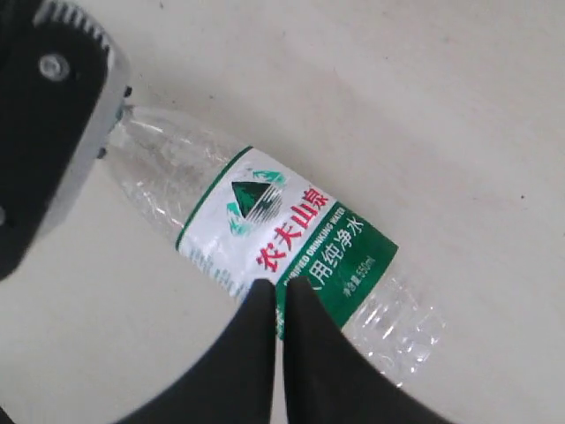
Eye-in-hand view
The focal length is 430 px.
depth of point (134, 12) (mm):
281
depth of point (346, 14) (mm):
246
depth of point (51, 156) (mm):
119
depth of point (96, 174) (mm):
292
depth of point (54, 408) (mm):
308
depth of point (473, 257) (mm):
234
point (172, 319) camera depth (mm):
281
